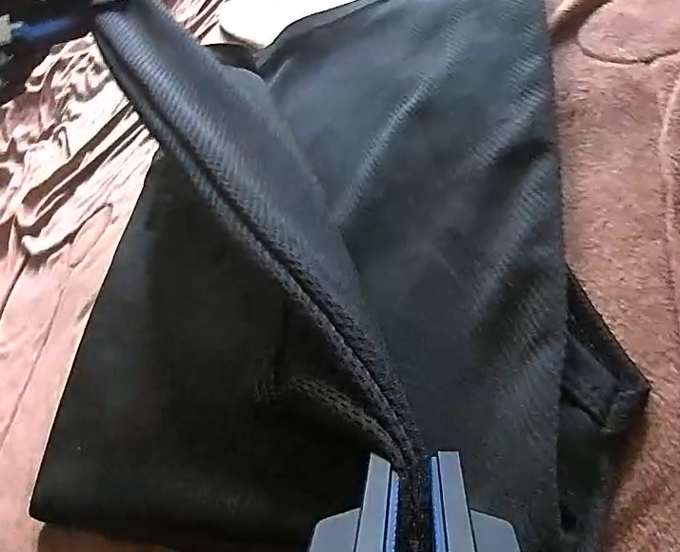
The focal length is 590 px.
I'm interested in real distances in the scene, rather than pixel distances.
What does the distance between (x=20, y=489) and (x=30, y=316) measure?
164 mm

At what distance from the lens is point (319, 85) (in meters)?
0.304

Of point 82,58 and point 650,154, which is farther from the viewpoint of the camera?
point 82,58

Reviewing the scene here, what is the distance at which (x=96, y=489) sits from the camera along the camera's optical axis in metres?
0.249

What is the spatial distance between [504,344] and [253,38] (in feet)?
1.221

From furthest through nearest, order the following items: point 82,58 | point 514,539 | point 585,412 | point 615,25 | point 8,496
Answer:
point 82,58, point 8,496, point 615,25, point 585,412, point 514,539

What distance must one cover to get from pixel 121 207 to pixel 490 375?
34.9cm

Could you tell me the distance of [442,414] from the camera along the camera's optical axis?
0.166 meters

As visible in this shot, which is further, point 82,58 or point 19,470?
point 82,58

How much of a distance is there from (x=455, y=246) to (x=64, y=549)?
0.816 feet

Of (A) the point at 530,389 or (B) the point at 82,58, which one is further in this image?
(B) the point at 82,58

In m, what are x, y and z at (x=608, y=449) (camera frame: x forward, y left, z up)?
(0.135, -0.066, -0.043)

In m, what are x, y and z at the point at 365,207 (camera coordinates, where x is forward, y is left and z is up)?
(0.230, -0.009, 0.027)

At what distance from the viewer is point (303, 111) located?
299mm

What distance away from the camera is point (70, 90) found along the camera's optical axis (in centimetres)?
68.1

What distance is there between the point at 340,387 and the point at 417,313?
0.059 m

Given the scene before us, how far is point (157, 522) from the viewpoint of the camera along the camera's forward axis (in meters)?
0.220

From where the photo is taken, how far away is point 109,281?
34.4 centimetres

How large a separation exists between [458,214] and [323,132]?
101 millimetres

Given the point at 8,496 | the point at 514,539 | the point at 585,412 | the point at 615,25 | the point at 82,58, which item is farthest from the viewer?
the point at 82,58

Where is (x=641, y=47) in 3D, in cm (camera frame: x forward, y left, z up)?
(20.1, -11.4, 9.2)

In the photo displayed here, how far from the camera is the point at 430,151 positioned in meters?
0.227

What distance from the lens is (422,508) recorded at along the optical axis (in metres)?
0.109
